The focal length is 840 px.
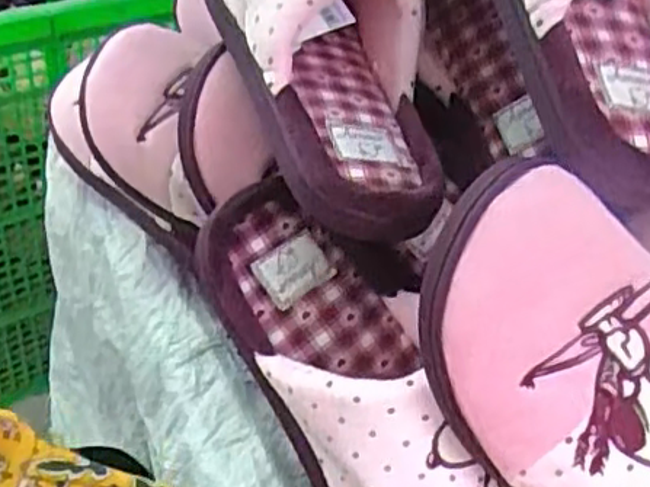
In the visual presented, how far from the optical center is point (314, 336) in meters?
0.398

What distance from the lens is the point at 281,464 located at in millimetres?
442

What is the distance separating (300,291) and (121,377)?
0.247m

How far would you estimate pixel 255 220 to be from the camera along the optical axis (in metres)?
0.402

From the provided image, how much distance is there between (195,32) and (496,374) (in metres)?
0.294

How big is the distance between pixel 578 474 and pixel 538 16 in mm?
187

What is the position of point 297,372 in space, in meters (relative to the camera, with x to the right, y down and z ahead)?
(-0.012, 0.056, 0.372)

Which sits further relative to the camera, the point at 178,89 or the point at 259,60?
the point at 178,89

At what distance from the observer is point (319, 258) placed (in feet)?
1.334

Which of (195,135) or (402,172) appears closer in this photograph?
(402,172)

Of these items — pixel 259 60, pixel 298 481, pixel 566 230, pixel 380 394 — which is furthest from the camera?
pixel 298 481

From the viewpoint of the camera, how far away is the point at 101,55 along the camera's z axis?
48.6 cm

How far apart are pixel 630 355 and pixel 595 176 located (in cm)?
7.0

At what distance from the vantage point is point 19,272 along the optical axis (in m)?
0.936

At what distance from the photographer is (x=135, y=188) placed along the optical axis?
1.611 feet

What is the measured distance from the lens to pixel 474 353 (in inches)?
12.62

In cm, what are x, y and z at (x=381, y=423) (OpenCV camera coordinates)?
(2.3, 7.4, 35.2)

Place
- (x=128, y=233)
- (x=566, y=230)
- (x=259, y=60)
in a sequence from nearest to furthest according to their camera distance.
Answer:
(x=566, y=230), (x=259, y=60), (x=128, y=233)

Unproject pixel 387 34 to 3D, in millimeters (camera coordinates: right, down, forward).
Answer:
(32, -107, 423)

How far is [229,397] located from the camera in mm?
471

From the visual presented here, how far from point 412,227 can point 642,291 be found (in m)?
0.096

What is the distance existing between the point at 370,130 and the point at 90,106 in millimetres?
182

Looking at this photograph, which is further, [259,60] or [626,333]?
[259,60]
